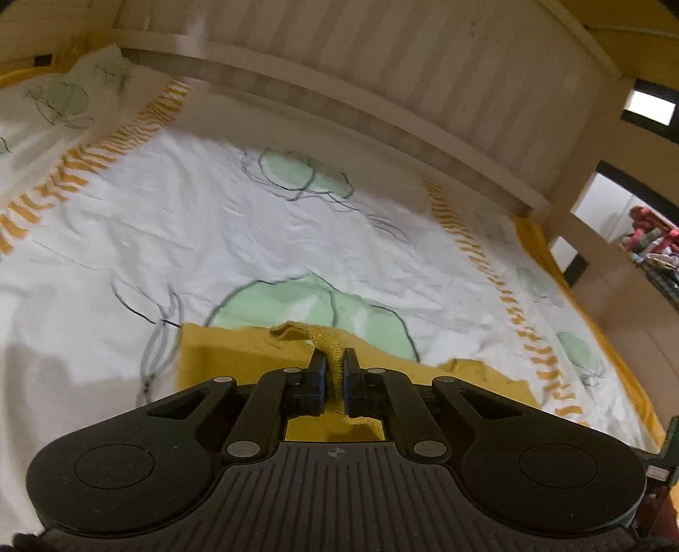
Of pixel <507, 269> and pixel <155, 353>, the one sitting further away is pixel <507, 269>.
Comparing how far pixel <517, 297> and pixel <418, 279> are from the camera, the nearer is pixel <418, 279>.
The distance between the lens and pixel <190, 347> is 0.250 m.
